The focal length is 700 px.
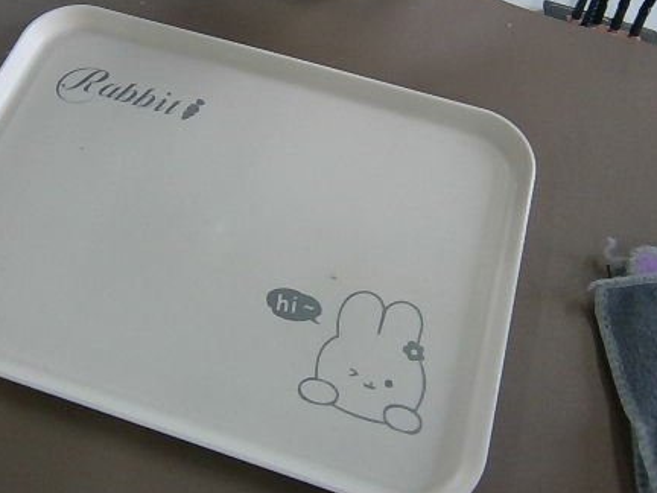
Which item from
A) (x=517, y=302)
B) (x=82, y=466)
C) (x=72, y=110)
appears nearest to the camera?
(x=82, y=466)

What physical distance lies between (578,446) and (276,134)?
0.729 feet

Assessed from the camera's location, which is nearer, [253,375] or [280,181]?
[253,375]

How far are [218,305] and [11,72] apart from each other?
0.187 metres

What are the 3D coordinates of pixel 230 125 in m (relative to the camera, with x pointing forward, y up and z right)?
(0.399, 0.070, -0.056)

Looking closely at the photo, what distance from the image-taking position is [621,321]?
361 millimetres

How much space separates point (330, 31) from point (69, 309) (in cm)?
22.7

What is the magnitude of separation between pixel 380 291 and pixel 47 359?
169mm

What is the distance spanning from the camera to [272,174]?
1.275ft

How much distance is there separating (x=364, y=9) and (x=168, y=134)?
0.491ft

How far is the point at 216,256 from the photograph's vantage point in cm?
36.7

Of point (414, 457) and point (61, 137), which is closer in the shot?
point (414, 457)

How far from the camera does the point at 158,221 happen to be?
37.3cm

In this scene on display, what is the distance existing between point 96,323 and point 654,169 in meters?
0.317

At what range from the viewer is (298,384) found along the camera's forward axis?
344 mm

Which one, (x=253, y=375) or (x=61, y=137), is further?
(x=61, y=137)

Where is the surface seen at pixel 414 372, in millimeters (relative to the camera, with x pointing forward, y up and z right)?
(350, -61, 42)

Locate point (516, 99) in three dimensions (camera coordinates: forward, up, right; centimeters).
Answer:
(42.0, 8.7, 11.1)

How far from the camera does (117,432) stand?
0.330 metres

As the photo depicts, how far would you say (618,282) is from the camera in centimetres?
35.9

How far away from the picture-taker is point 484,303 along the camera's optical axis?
1.197 feet

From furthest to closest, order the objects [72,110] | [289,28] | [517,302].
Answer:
[289,28] → [72,110] → [517,302]

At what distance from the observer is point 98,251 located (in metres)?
0.364
